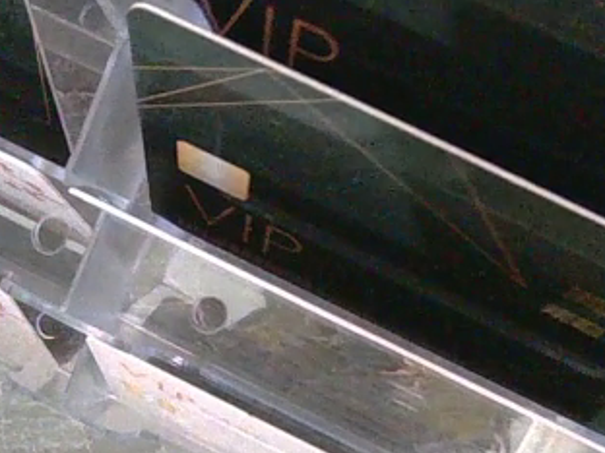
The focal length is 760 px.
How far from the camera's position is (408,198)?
0.279 feet

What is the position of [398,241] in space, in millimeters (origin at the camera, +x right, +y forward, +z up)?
(12, 94, -2)

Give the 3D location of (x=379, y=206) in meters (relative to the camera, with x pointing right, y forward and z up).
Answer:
(0.009, 0.089, 0.002)

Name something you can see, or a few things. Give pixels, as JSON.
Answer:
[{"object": "clear stand", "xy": [305, 392]}]

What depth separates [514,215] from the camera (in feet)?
0.257

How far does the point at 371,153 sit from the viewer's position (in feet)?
0.265

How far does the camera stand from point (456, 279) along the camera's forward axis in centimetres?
9.6

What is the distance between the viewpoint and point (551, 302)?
89 mm

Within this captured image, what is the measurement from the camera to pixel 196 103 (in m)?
0.086

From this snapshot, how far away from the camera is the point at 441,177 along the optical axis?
3.09 inches

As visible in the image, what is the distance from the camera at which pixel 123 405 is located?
177 mm
